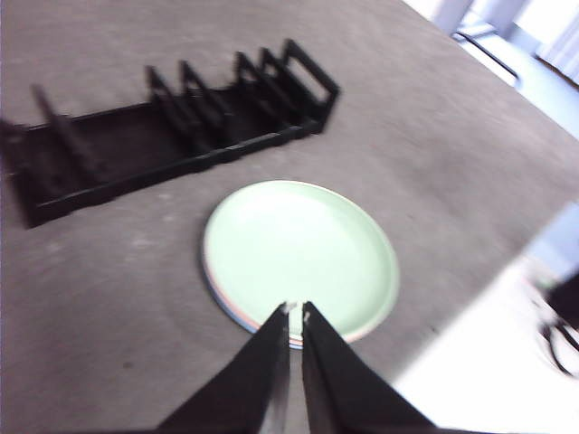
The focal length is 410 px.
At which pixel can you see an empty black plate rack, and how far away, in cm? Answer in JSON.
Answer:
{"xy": [164, 135], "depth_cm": 52.0}

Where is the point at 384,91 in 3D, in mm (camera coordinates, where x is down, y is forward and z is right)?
(-227, 745, 160)

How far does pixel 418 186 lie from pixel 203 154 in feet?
1.04

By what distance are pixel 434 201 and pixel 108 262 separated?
0.44 m

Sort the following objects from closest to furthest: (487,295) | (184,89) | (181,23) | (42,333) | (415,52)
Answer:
(42,333)
(487,295)
(184,89)
(181,23)
(415,52)

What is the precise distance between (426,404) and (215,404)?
400mm

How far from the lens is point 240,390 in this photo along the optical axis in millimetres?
78

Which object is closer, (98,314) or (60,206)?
(98,314)

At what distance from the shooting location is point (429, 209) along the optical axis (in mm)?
590

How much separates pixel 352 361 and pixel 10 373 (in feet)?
1.15

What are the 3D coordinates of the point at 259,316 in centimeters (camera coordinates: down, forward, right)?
(9.8, 40.6, -3.7)

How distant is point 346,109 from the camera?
67.8 cm

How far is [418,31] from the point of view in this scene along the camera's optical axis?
0.94m

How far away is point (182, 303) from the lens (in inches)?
15.85

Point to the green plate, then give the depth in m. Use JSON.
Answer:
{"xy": [300, 260], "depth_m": 0.466}

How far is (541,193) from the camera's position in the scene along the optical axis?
0.69m

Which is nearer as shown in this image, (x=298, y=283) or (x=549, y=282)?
(x=298, y=283)

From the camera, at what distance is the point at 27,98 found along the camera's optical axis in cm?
49.7

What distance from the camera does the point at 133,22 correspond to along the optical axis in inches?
25.56
